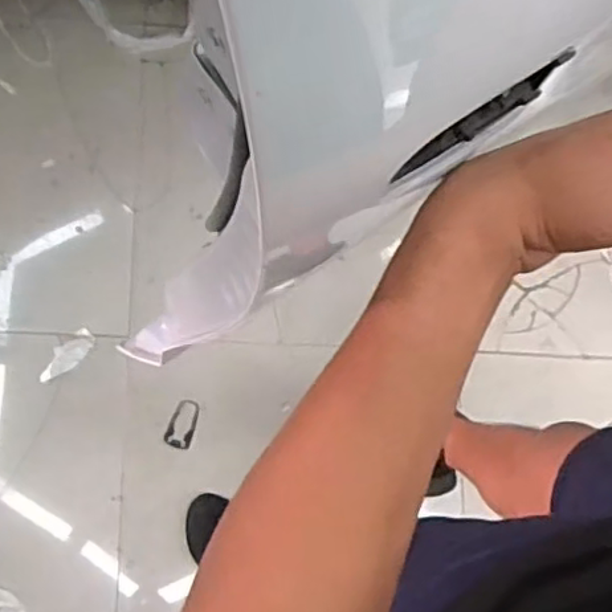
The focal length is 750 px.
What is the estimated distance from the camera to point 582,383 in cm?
144.5

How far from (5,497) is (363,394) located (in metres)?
1.065

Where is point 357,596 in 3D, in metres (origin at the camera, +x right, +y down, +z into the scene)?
(0.018, 0.110, 0.294)

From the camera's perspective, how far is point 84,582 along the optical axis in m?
1.227

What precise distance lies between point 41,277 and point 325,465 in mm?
1090

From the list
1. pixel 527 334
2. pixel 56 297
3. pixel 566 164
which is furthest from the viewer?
pixel 527 334

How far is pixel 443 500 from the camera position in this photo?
55.07 inches

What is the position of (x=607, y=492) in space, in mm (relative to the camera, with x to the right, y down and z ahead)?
(242, 152, 666)

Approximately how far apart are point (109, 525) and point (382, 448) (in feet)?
3.490

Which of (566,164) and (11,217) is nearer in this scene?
(566,164)

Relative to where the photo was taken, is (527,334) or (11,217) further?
(527,334)

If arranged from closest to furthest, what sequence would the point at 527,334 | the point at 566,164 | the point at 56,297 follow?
the point at 566,164 → the point at 56,297 → the point at 527,334

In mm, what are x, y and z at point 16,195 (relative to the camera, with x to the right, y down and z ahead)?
(-521, -199, 1297)

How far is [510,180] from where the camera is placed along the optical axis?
296mm

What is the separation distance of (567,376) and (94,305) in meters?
0.854

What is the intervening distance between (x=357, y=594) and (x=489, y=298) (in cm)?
12.5

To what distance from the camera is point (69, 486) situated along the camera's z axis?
48.60 inches

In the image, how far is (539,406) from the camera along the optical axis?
143.8cm

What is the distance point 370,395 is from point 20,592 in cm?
111.8

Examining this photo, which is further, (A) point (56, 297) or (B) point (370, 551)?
(A) point (56, 297)

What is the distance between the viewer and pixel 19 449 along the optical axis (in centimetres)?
121.4

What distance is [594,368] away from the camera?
1.459 metres

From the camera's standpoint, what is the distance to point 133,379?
1.267 metres
